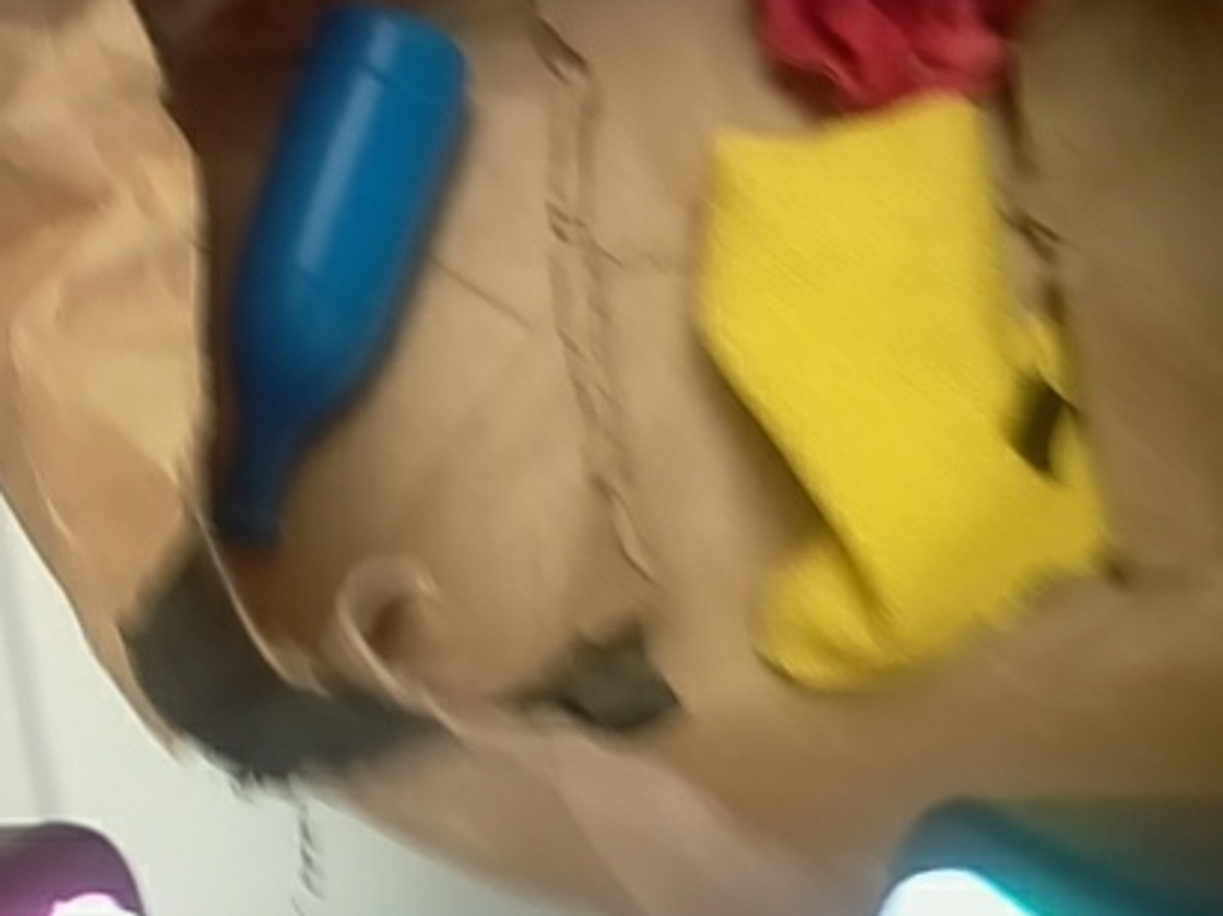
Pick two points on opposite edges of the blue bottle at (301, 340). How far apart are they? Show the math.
True span ≈ 12.1 cm
Opposite edges: (235, 539), (409, 17)
Apparent span = √((409 - 235)² + (539 - 17)²) = 550 px
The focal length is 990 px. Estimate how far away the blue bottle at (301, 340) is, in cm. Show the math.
Distance from the camera = focal length · true span / apparent span = 990 · 12.1 / 550 = 21.8 cm
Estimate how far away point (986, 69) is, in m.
0.193
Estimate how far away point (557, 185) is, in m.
0.234
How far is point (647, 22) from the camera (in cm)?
23.4
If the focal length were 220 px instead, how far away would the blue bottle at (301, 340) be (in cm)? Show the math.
Distance from the camera = focal length · true span / apparent span = 220 · 12.1 / 550 = 4.8 cm
